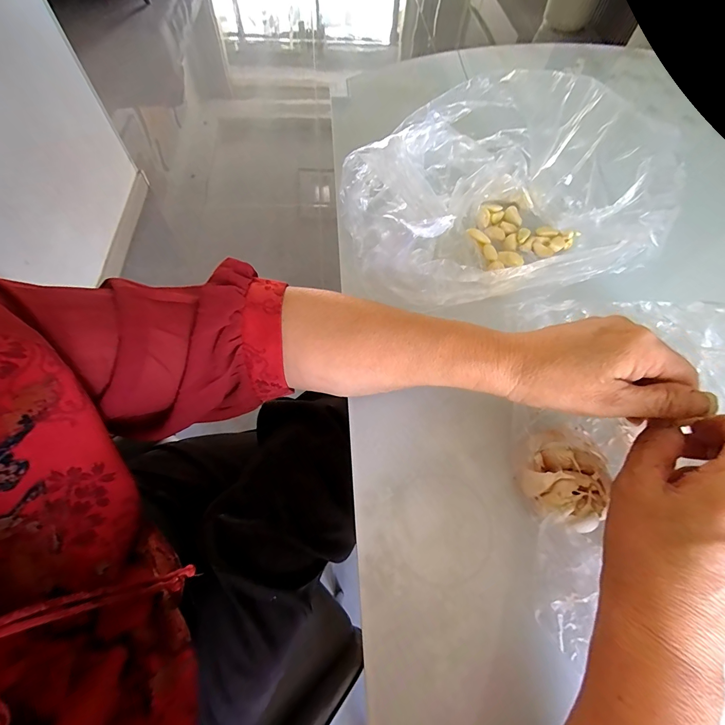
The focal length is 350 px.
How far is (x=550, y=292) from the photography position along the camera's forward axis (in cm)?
29.8

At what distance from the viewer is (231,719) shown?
0.307 m

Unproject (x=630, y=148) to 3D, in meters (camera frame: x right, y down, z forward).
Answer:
(0.233, -0.186, 0.306)

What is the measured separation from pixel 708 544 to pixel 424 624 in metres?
0.153

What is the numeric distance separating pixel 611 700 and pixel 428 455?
0.148 m

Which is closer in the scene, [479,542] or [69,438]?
[69,438]

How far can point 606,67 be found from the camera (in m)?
0.548

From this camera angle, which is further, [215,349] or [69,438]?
[215,349]

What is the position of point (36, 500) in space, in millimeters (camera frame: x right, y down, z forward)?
(-173, 73, 187)

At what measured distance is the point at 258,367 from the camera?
267mm

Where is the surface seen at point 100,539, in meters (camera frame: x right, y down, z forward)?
(-0.158, 0.107, 0.213)

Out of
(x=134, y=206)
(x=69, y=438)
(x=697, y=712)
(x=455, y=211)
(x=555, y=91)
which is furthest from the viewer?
(x=134, y=206)

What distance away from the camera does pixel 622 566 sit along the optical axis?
0.178 metres

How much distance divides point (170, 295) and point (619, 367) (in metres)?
0.283

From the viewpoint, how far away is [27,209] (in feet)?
3.282

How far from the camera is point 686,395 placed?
0.627ft

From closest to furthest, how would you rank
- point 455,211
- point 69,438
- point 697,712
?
point 697,712 < point 69,438 < point 455,211

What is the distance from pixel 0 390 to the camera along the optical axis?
16.1cm

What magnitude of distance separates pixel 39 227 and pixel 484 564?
4.740ft

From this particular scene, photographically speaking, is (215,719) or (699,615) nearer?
(699,615)

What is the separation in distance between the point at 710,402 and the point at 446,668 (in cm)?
21.1

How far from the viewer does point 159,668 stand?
251 millimetres

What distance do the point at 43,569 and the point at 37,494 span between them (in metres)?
0.041
